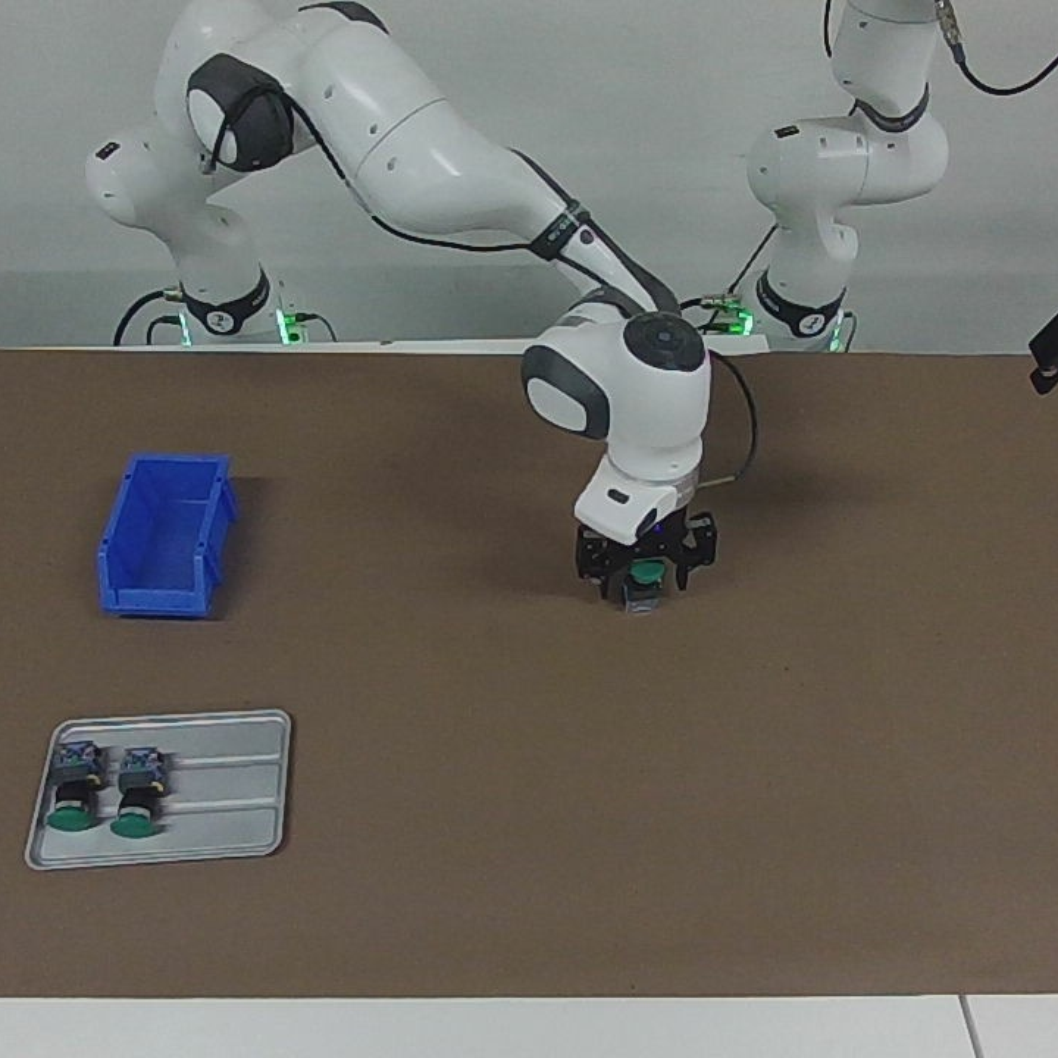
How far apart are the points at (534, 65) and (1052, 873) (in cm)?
140.4
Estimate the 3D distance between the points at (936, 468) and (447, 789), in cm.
72.7
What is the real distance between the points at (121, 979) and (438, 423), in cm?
69.6
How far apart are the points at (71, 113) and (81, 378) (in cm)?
68.0
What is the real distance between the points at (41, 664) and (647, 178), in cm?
136.5
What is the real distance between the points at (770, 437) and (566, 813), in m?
0.56
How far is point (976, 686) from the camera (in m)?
0.96
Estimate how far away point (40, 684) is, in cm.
94.5
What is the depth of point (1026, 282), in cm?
196.7
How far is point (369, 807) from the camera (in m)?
0.88
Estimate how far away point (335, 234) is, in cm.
182.1
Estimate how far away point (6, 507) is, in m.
1.07
